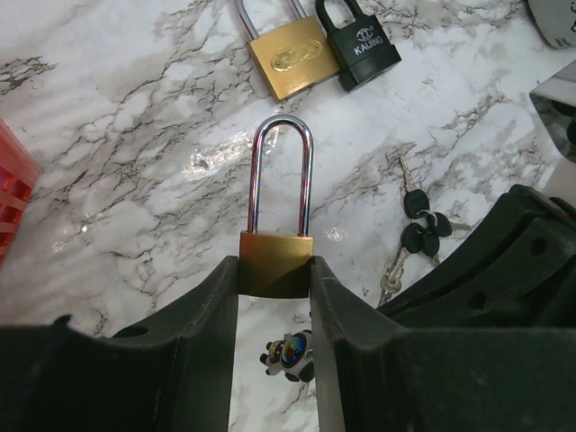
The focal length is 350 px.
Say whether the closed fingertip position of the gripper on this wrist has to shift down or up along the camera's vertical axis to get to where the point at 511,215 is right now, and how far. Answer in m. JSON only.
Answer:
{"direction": "up", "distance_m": 0.021}

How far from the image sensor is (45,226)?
23.6 cm

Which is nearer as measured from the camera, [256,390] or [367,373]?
[367,373]

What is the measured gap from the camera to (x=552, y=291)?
0.457ft

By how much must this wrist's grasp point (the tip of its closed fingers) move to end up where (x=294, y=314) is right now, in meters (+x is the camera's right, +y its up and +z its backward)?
(0.010, -0.062, -0.153)

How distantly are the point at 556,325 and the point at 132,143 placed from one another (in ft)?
0.88

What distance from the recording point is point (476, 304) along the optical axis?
0.15 metres

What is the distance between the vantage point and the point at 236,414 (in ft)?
0.93

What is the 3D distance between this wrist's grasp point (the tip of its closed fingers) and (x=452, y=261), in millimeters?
92

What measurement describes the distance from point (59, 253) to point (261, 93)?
19.3cm

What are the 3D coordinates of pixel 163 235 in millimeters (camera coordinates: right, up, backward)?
(-95, -11, -263)

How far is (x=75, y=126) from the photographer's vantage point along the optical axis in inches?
9.55

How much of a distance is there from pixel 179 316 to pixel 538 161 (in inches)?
18.66

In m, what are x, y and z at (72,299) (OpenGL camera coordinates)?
(-0.151, -0.055, -0.241)

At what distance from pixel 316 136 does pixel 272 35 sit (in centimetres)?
8.8

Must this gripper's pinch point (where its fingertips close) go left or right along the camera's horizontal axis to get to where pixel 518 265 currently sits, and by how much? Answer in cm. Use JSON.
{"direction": "right", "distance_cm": 10.1}

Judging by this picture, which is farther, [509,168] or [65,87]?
[509,168]

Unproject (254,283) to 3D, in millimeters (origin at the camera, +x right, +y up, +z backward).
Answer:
(-14, -25, -141)

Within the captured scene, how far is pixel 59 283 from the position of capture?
239 mm

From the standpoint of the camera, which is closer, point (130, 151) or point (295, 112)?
point (130, 151)

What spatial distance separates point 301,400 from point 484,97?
366 mm

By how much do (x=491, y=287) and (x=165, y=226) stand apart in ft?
0.70

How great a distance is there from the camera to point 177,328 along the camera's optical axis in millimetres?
76

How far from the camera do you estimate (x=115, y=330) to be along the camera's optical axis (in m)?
0.25

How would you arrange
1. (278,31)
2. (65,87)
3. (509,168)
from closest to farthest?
(65,87) < (278,31) < (509,168)

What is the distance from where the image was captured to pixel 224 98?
0.921ft

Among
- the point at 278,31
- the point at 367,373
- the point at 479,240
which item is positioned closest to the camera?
the point at 367,373
